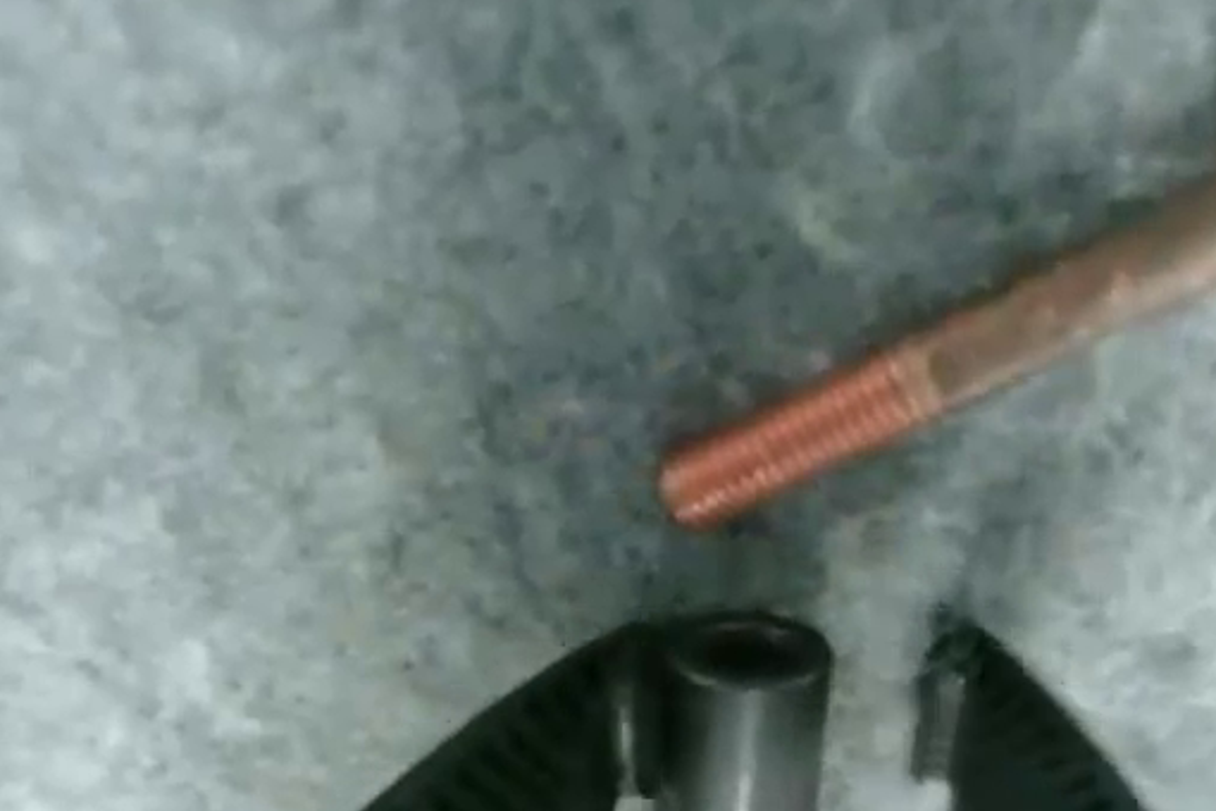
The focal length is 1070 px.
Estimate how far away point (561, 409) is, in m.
0.11
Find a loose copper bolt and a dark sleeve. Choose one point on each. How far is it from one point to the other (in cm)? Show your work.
Loose copper bolt: at (1026, 316), depth ≈ 10.3 cm
Dark sleeve: at (730, 790), depth ≈ 10.5 cm
Difference in the image plane ≈ 5.4 cm
Depth difference = 10.5 - 10.3 = 0.2 cm
Distance = √(difference in the image plane² + depth difference²) = √(5.4² + 0.2²) = 5.4 cm
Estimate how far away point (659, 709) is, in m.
0.11
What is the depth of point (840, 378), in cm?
10.6
